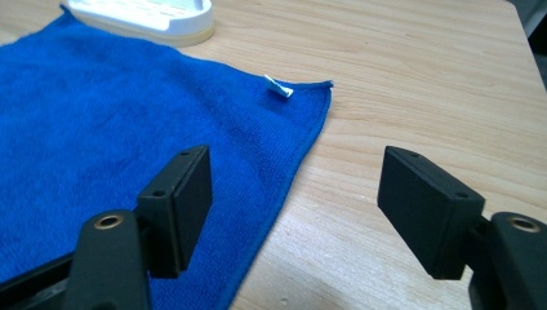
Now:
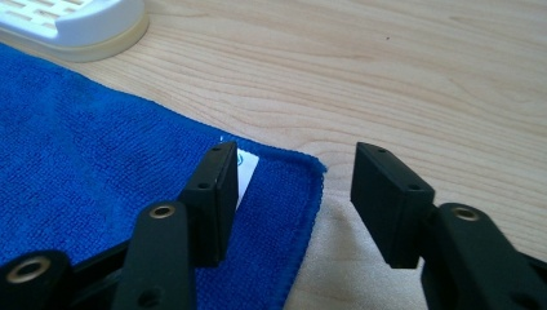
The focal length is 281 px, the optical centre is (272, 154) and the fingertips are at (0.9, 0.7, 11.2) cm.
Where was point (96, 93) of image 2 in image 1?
[190, 60]
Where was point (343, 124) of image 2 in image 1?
[341, 80]
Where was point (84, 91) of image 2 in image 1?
[184, 57]
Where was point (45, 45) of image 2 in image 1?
[156, 35]
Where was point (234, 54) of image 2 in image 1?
[271, 47]
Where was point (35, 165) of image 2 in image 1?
[160, 90]
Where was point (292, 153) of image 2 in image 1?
[313, 86]
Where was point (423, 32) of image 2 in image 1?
[388, 41]
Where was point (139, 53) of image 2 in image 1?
[211, 44]
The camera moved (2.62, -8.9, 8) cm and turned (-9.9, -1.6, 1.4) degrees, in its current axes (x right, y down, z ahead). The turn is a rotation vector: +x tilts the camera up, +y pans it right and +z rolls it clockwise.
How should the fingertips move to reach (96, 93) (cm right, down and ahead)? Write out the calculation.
Same point in image 1: (190, 60)
Lens distortion: small
Without the rotation = (190, 60) rotated by (9.9, 1.6, -1.4) degrees = (189, 5)
Parallax in x = 189 - 96 = 93 px
Pixels from centre = 189 - 272 = -83 px
Depth = (focal length × move right - pixels from centre × move ahead) / parallax = (281 × 2.62 - (-83) × 8) / 93 = (736.22 - (-664)) / 93 = 1400.22 / 93 = 15.1 cm
Right of the camera = (x - centre x) × depth / focal length = (96 - 272) × 15.1 / 281 = -9.5 cm
Down from the camera = (y - centre y) × depth / focal length = (93 - 154) × 15.1 / 281 = -3.3 cm
Offset = (right, down, depth) - fingertips = (-9.5, -3.3, 15.1) - (0.9, 0.7, 11.2) = (-10.4, -4.0, 3.9) cm
If I closed now, would that point be between the fingertips? no
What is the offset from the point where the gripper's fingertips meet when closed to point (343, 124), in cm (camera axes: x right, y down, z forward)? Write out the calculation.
Same point in image 1: (341, 80)
Lens distortion: small
Without the rotation = (341, 80) rotated by (9.9, 1.6, -1.4) degrees = (352, 22)
Parallax in y = 22 - 124 = -102 px
Pixels from centre = 22 - 154 = -132 px
Depth = (focal length × move down - pixels from centre × move ahead) / parallax = (281 × (-8.9) - (-132) × 8) / (-102) = (-2500.9 - (-1056)) / (-102) = -1444.9 / (-102) = 14.2 cm
Right of the camera = (x - centre x) × depth / focal length = (343 - 272) × 14.2 / 281 = 3.6 cm
Down from the camera = (y - centre y) × depth / focal length = (124 - 154) × 14.2 / 281 = -1.5 cm
Offset = (right, down, depth) - fingertips = (3.6, -1.5, 14.2) - (0.9, 0.7, 11.2) = (2.7, -2.2, 3.0) cm
If I closed now, would that point be between the fingertips? no
